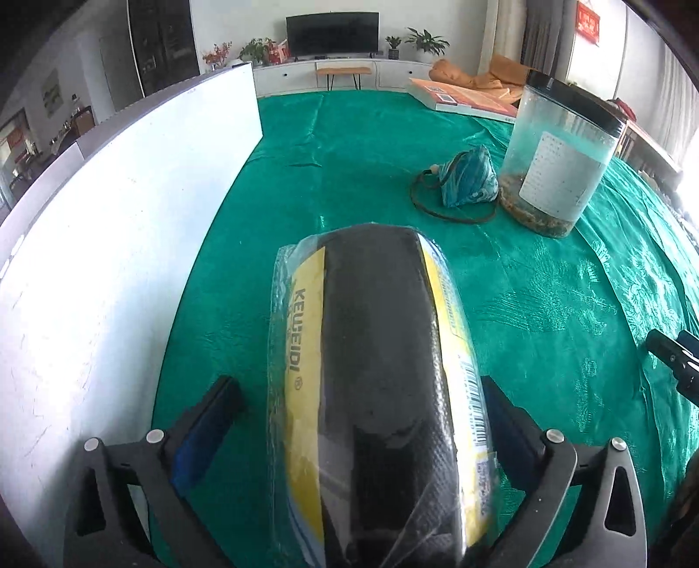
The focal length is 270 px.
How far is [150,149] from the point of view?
0.09 meters

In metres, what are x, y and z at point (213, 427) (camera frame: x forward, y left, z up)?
(0.080, 0.050, -0.045)

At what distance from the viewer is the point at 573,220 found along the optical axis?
15.2cm

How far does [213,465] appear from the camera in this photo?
0.09 metres

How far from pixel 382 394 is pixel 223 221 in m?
0.17

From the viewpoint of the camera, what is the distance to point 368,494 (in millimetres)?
50

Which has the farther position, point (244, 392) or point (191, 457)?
point (244, 392)

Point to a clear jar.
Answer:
(562, 157)

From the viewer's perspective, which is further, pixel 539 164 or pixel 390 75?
pixel 390 75

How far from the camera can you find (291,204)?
18.0cm

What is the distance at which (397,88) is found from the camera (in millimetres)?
1972

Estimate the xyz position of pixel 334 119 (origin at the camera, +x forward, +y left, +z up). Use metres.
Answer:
(0.288, 0.023, 0.234)

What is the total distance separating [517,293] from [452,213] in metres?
0.07

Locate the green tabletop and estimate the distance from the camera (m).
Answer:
(371, 144), 0.236 m

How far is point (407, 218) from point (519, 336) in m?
0.10

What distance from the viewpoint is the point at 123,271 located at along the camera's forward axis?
3.40 inches

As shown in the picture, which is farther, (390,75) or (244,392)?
(390,75)

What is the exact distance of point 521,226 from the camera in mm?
170

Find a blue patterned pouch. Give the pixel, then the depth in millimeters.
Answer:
(468,181), 159 millimeters

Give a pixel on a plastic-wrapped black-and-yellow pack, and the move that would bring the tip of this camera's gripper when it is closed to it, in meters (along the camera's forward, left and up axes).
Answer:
(376, 385), offset (-0.066, -0.006, 0.014)

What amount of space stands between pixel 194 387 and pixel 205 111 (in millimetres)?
180
